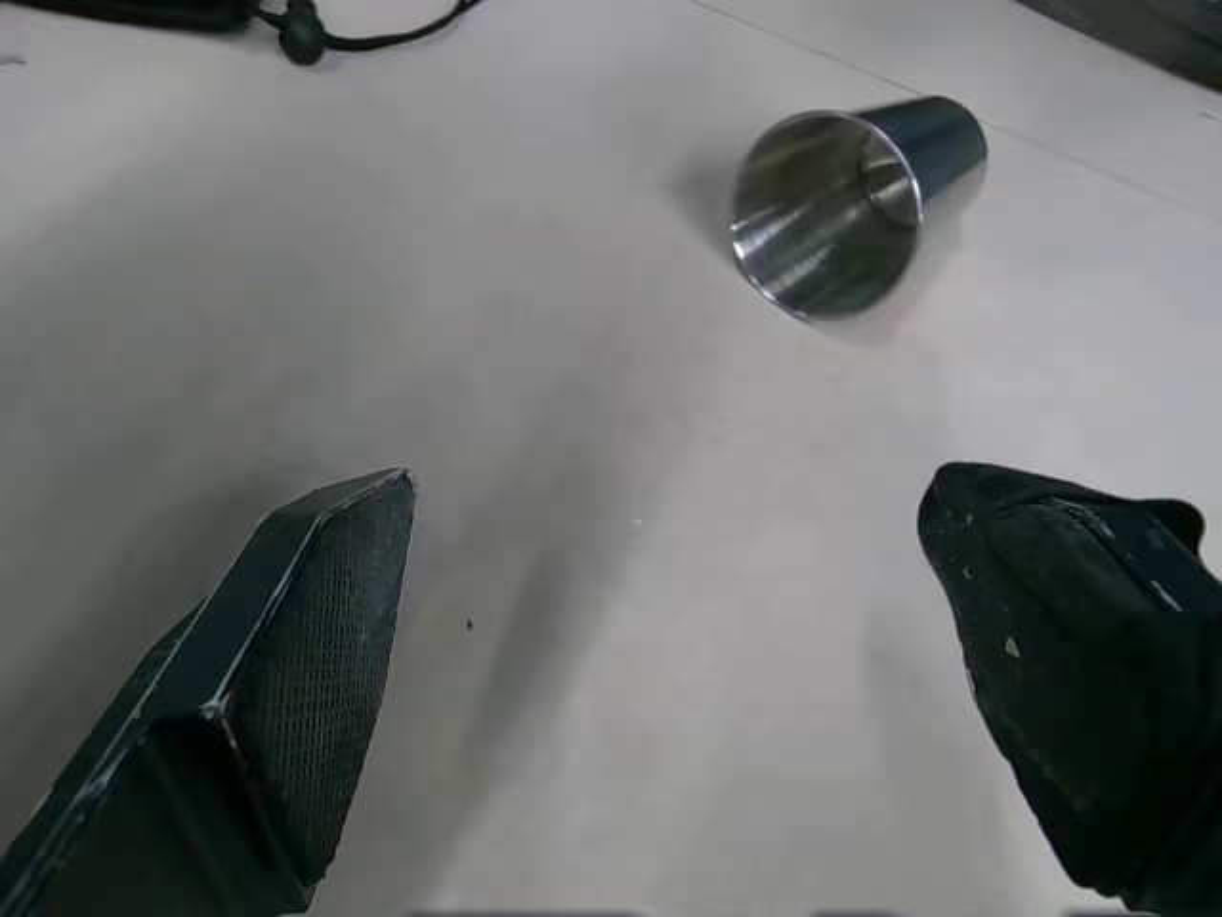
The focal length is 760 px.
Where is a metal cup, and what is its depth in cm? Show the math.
Position in the image: (837, 191)
Opposite edges: (762, 294), (917, 99)
Size in pixels = √((917 - 762)² + (294 - 99)²) = 249 px
Actual size ≈ 8.2 cm
Depth = focal length × actual size / size in pixels = 760 × 8.2 / 249 = 25.0 cm
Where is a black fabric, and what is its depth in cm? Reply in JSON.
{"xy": [1083, 597], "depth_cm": 6.6}
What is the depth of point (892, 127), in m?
0.214
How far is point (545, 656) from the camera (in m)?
0.151
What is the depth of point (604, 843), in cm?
13.5
